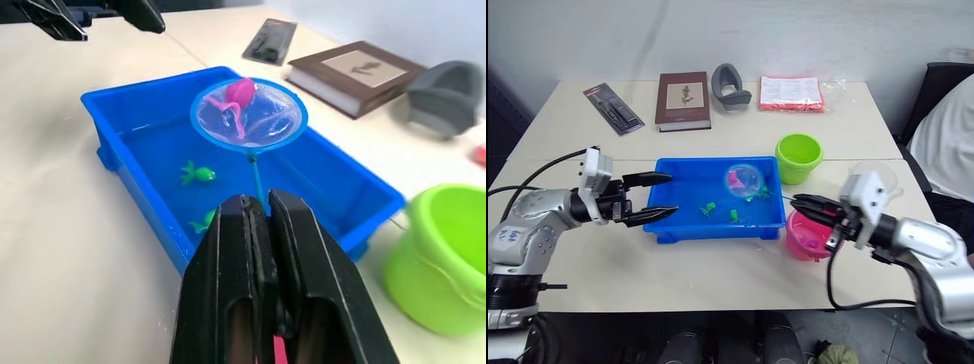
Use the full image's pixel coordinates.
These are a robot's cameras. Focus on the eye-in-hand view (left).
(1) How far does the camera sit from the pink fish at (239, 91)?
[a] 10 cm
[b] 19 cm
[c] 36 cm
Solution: [b]
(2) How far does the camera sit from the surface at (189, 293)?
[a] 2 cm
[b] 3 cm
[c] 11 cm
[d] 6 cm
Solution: [d]
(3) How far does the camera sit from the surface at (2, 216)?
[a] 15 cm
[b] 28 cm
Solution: [b]
